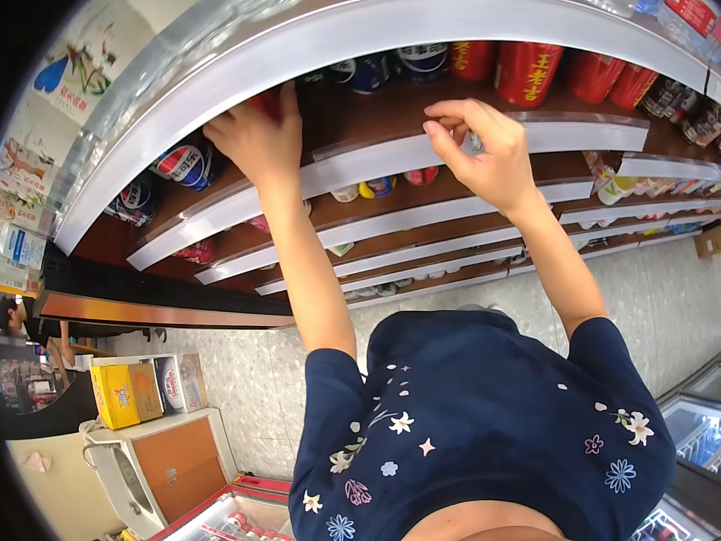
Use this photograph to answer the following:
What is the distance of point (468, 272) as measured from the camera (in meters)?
1.222

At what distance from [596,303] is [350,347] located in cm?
32.5

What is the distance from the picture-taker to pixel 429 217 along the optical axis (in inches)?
18.53

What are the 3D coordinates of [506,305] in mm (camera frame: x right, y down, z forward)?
(779, 182, 1322)

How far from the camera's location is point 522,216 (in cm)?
21.9

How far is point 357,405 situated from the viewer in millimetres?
279

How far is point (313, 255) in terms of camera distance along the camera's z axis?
290 millimetres

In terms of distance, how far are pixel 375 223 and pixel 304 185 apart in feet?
0.642

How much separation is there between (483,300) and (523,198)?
1306 millimetres

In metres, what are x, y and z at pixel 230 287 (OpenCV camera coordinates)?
(-0.407, 0.047, 0.794)

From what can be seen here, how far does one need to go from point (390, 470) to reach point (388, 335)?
0.317 meters

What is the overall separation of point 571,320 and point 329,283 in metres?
0.321

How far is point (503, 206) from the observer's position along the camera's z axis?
0.217 metres

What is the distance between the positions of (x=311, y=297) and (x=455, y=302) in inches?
50.96

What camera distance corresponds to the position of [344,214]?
0.544m

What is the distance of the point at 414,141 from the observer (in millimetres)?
261

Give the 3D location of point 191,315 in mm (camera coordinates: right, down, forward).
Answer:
(-1227, 295, 1695)

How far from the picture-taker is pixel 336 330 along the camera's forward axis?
0.330 m
